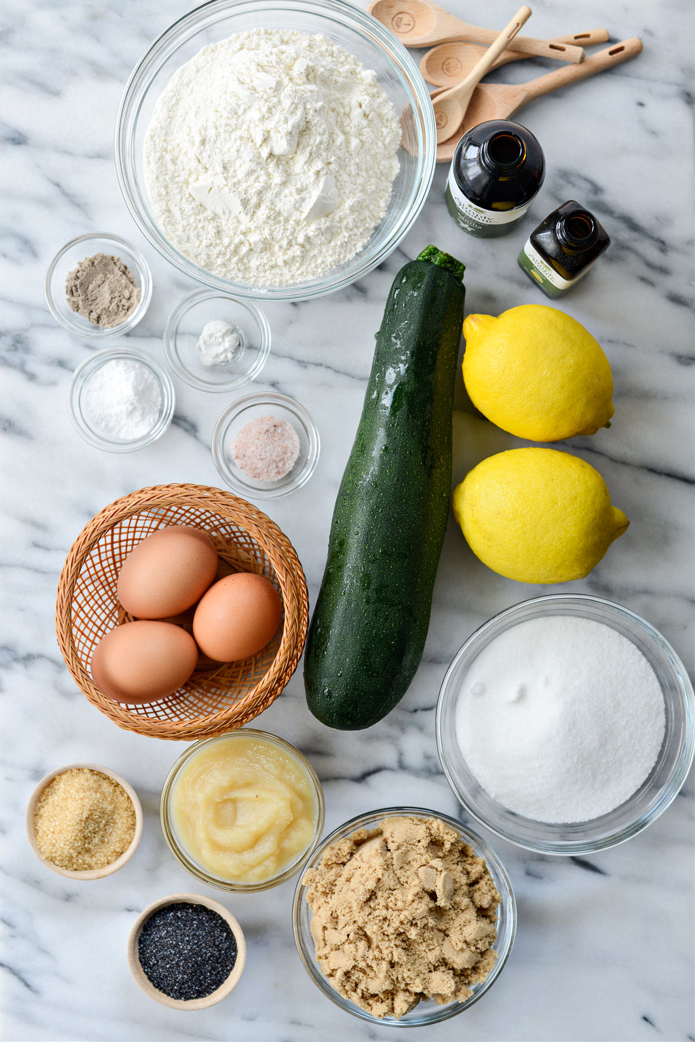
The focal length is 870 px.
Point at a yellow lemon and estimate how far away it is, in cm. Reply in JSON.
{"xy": [537, 514], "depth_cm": 42.8}
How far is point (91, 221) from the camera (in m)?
0.501
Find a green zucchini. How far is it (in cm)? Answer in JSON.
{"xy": [392, 505], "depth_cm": 44.9}
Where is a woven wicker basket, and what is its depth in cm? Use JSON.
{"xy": [105, 609], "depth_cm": 47.5}
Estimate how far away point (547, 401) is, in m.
0.434
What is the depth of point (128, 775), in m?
0.504
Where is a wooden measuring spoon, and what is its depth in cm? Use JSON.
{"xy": [529, 91], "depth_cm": 48.7}
